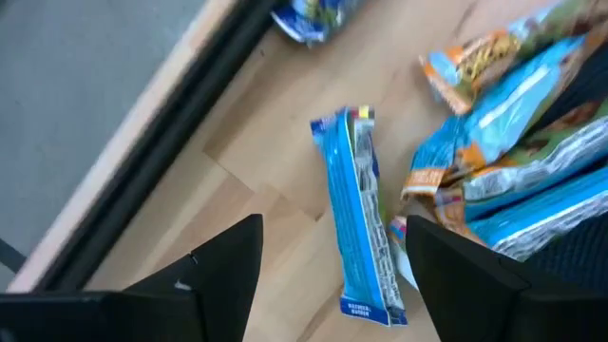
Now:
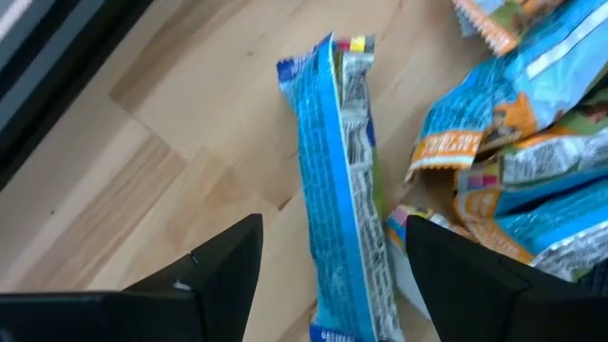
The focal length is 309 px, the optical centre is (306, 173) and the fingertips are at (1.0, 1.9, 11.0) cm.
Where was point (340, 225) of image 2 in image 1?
[356, 230]
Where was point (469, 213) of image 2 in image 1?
[449, 219]
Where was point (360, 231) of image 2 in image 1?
[370, 234]
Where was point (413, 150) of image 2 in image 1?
[404, 179]
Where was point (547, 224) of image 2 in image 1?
[498, 226]
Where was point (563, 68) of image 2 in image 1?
[503, 122]
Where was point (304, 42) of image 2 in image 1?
[329, 107]
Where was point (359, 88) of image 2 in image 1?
[365, 143]
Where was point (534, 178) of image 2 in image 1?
[484, 196]
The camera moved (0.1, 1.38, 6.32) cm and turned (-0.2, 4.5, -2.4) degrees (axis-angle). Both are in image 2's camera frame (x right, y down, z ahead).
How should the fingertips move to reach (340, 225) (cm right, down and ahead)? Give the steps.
Match in image 1: (356, 230)
Lens distortion: small, but the parallax is too slight for a reliable depth
Estimated depth ≈ 11.0 cm
Right of the camera = (x - centre x) · depth / focal length = (340 - 306) · 11.0 / 309 = 1.2 cm
Down from the camera = (y - centre y) · depth / focal length = (225 - 173) · 11.0 / 309 = 1.9 cm
Offset = (right, down, depth) - fingertips = (1.2, 1.9, 11.0) - (1.0, 1.9, 11.0) = (0.2, 0.0, 0.0) cm
Would the fingertips close on that exact spot? yes
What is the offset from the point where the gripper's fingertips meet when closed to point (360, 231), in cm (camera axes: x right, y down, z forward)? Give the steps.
Match in image 1: (370, 234)
Lens distortion: small
With the camera's turn undone = (370, 234) rotated by (0.2, -4.5, 2.4) degrees = (342, 234)
Parallax in x = 342 - 360 = -18 px
Pixels from centre = 342 - 306 = 36 px
Depth = (focal length · move right - pixels from centre · move ahead) / parallax = (309 · 0.1 - 36 · 6.32) / (-18) = (30.9 - 227.52) / (-18) = -196.62 / (-18) = 10.9 cm
Right of the camera = (x - centre x) · depth / focal length = (360 - 306) · 10.9 / 309 = 1.9 cm
Down from the camera = (y - centre y) · depth / focal length = (231 - 173) · 10.9 / 309 = 2.0 cm
Offset = (right, down, depth) - fingertips = (1.9, 2.0, 10.9) - (1.0, 1.9, 11.0) = (0.9, 0.1, -0.1) cm
Would the fingertips close on that exact spot? yes
